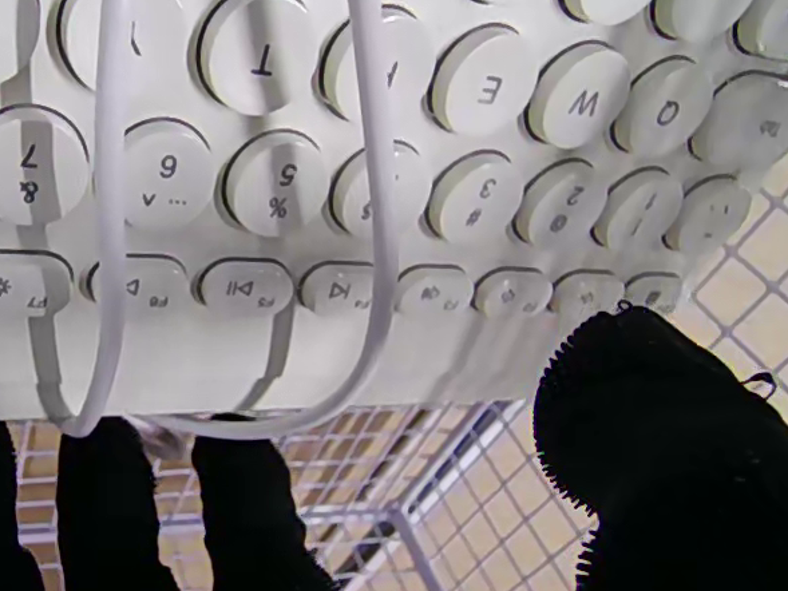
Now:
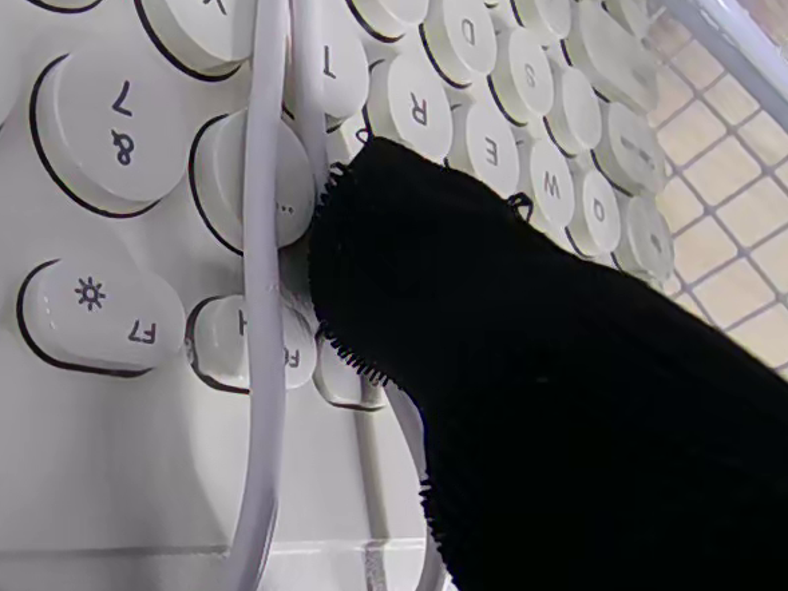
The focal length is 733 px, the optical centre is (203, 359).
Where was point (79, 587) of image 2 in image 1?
moved
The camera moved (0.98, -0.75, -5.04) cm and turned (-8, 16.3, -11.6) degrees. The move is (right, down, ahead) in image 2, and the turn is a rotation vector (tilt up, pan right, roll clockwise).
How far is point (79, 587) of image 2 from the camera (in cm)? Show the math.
Match in image 1: it moved, so can't triangulate
Depth ≈ 8.1 cm
